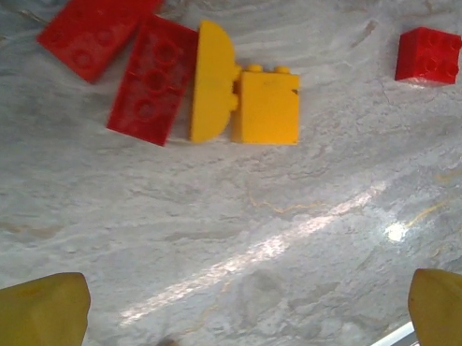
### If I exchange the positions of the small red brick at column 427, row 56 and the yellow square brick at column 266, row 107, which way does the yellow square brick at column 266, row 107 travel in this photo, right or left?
right

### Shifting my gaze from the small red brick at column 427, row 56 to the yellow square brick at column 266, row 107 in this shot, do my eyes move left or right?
left

